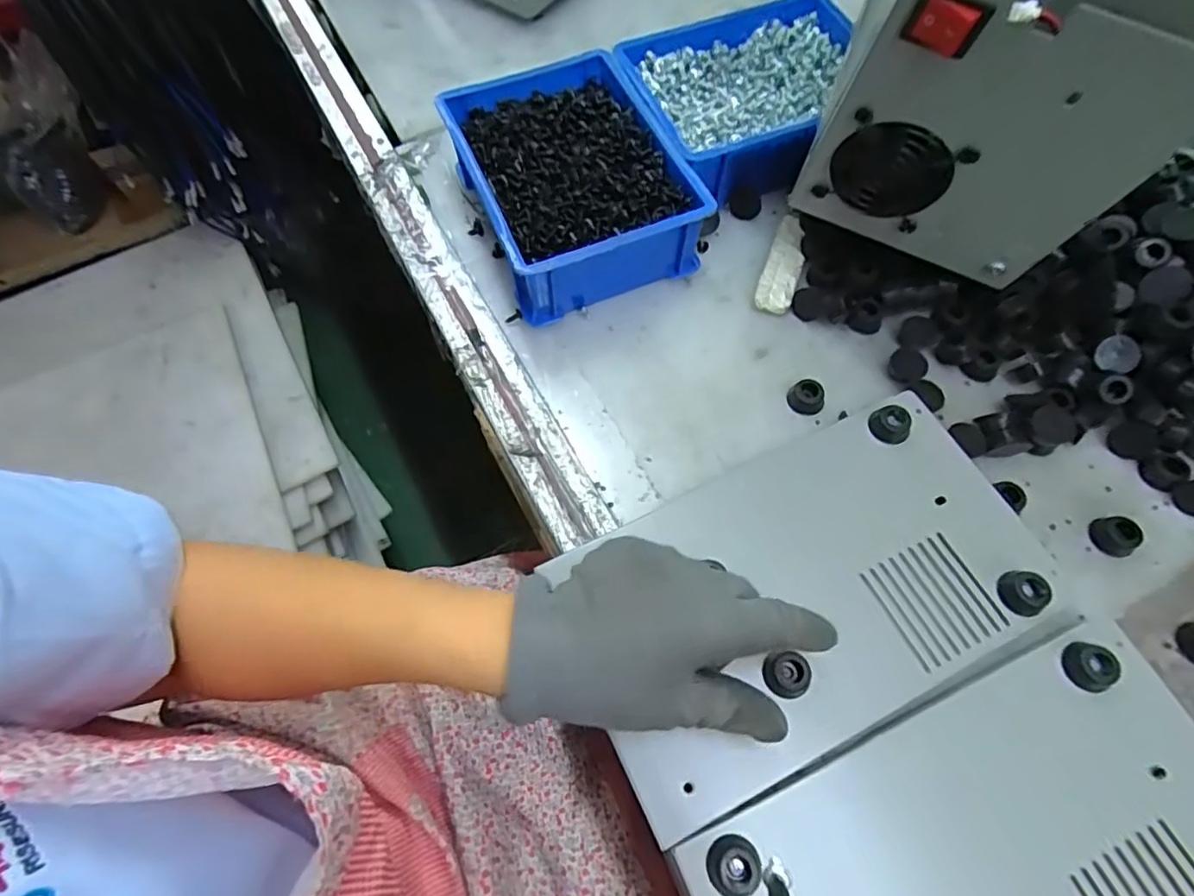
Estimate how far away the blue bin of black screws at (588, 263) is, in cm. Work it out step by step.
Opposite edges: (545, 65), (625, 293)
Actual size ≈ 18.6 cm
Size in the image = √((625 − 545)² + (293 − 65)²) = 242 px
Focal length ≈ 590 px
Depth = focal length × actual size / size in the image = 590 × 18.6 / 242 = 45.3 cm
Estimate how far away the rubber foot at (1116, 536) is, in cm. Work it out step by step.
Opposite edges: (1088, 536), (1144, 536)
Actual size ≈ 3.4 cm
Size in the image = 1144 − 1088 = 56 px
Depth = focal length × actual size / size in the image = 590 × 3.4 / 56 = 35.8 cm
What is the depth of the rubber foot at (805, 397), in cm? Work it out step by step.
Opposite edges: (786, 397), (824, 397)
Actual size ≈ 2.7 cm
Size in the image = 824 − 786 = 38 px
Depth = focal length × actual size / size in the image = 590 × 2.7 / 38 = 41.9 cm
